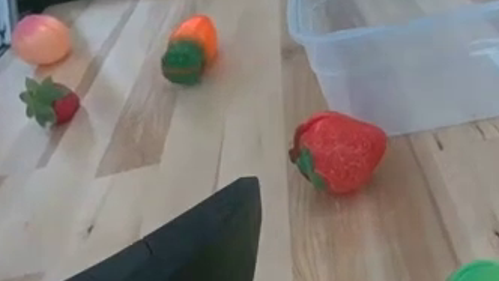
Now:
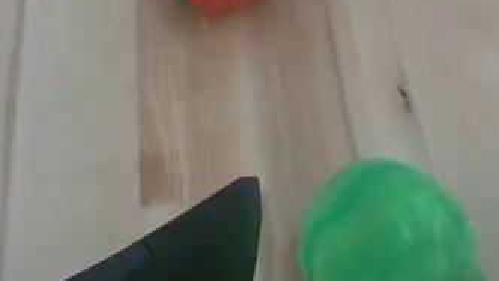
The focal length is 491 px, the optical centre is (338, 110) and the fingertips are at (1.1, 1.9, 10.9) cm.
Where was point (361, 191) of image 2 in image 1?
out of view
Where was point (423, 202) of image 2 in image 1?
out of view
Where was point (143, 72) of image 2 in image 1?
[295, 244]
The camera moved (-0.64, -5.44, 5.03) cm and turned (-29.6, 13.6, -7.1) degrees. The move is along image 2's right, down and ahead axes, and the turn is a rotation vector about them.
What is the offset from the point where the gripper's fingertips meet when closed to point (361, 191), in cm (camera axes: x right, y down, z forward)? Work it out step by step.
Same point in image 1: out of view, so can't triangulate
Estimated depth: about 13.9 cm
Right of the camera = (x - centre x) * depth / focal length = (361 - 338) * 13.9 / 491 = 0.7 cm
Down from the camera = (y - centre y) * depth / focal length = (191 - 110) * 13.9 / 491 = 2.3 cm
From the fingertips = (right, down, depth) - fingertips = (0.7, 2.3, 13.9) - (1.1, 1.9, 10.9) = (-0.4, 0.4, 3.0) cm
Between the fingers? no
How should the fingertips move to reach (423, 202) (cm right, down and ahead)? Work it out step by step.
Same point in image 1: out of view, so can't triangulate
Estimated depth: about 13.7 cm
Right of the camera = (x - centre x) * depth / focal length = (423 - 338) * 13.7 / 491 = 2.4 cm
Down from the camera = (y - centre y) * depth / focal length = (202 - 110) * 13.7 / 491 = 2.6 cm
From the fingertips = (right, down, depth) - fingertips = (2.4, 2.6, 13.7) - (1.1, 1.9, 10.9) = (1.3, 0.7, 2.8) cm
Between the fingers? no
